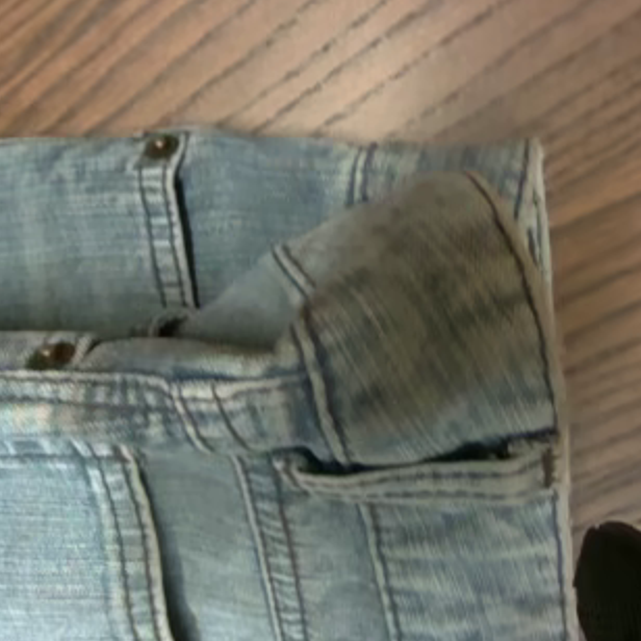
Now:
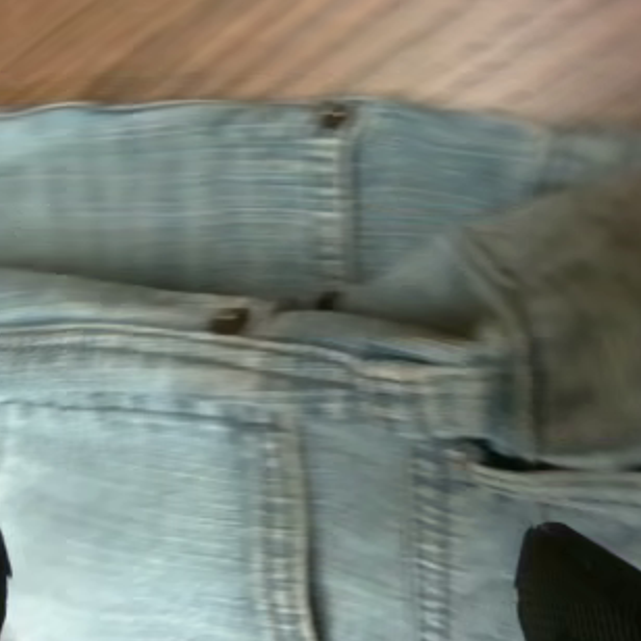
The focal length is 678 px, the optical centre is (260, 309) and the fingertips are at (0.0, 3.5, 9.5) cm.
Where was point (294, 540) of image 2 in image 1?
[150, 570]
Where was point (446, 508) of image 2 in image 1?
[286, 520]
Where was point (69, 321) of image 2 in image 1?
out of view
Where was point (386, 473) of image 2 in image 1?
[228, 492]
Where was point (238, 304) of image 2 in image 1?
[57, 339]
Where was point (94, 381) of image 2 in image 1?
out of view
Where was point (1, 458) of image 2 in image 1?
out of view
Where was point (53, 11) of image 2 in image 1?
out of view
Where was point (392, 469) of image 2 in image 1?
[232, 487]
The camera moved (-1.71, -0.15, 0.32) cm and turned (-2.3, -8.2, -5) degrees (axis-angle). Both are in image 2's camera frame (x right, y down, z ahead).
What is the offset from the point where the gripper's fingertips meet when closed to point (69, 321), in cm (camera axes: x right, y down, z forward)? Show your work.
In image 1: out of view, so can't triangulate
Estimated depth ≈ 22.4 cm
Right of the camera = (x − centre x) × depth / focal length = (69 − 260) × 22.4 / 678 = -6.3 cm
Down from the camera = (y − centre y) × depth / focal length = (321 − 309) × 22.4 / 678 = 0.4 cm
From the fingertips = (right, down, depth) − fingertips = (-6.3, 0.4, 22.4) − (0.0, 3.5, 9.5) = (-6.3, -3.1, 12.9) cm
Between the fingers? no
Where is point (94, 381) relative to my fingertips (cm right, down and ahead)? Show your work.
In image 1: out of view, so can't triangulate
Estimated depth ≈ 22.0 cm
Right of the camera = (x − centre x) × depth / focal length = (94 − 260) × 22.0 / 678 = -5.4 cm
Down from the camera = (y − centre y) × depth / focal length = (381 − 309) × 22.0 / 678 = 2.3 cm
From the fingertips = (right, down, depth) − fingertips = (-5.4, 2.3, 22.0) − (0.0, 3.5, 9.5) = (-5.4, -1.2, 12.5) cm
Between the fingers? no
